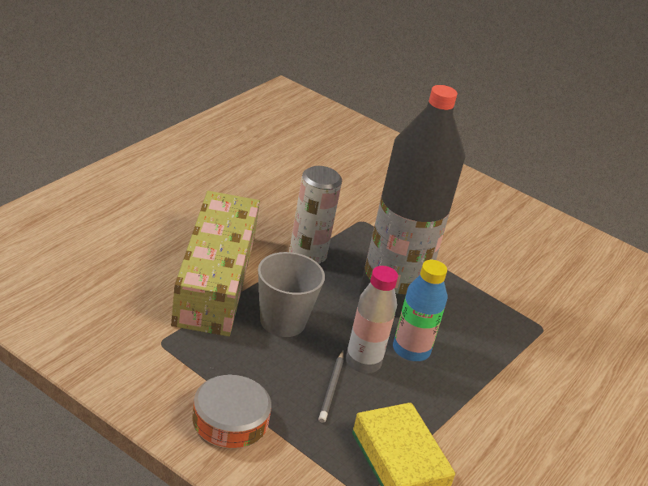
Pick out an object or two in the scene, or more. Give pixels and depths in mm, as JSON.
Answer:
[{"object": "bottle", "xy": [417, 193], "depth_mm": 1176}]

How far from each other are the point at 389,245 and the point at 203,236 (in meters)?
0.236

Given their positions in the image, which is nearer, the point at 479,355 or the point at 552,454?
the point at 552,454

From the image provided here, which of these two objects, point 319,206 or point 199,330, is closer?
point 199,330

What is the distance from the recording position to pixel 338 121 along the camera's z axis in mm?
1689

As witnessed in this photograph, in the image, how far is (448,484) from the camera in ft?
3.450

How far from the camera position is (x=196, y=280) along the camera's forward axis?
117.9 cm

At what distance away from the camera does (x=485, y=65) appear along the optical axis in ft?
13.791

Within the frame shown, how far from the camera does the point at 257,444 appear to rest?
107.8 cm

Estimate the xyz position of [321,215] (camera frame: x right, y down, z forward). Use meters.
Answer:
(-0.004, -0.036, 1.296)

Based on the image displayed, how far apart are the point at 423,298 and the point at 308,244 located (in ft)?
0.705

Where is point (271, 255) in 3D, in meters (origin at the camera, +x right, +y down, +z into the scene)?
(-0.065, 0.016, 1.222)

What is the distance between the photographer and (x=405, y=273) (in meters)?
1.246

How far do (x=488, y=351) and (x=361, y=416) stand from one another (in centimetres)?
24.9

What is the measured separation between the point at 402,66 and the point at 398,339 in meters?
2.968

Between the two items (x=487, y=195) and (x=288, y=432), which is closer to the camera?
(x=288, y=432)

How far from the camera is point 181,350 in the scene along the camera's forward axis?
3.860 feet

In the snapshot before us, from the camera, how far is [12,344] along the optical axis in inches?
44.91
